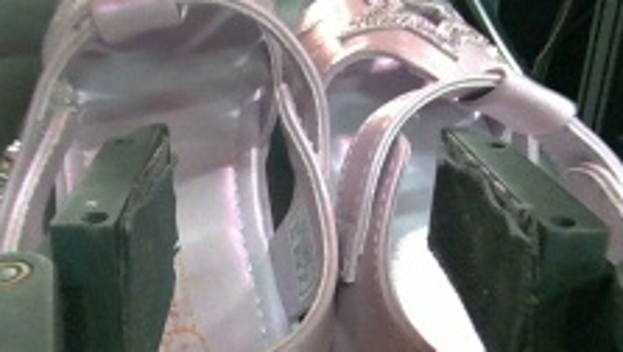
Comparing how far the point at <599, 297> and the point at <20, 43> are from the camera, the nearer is the point at <599, 297>.
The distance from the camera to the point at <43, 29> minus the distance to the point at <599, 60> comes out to -1.08 meters.
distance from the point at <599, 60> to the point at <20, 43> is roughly 1.29 meters
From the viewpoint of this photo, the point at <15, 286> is 0.07 meters away.
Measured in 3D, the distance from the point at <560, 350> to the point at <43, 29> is 0.19 meters.
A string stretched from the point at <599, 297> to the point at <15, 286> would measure 0.07 meters.
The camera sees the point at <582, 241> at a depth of 0.07 meters.
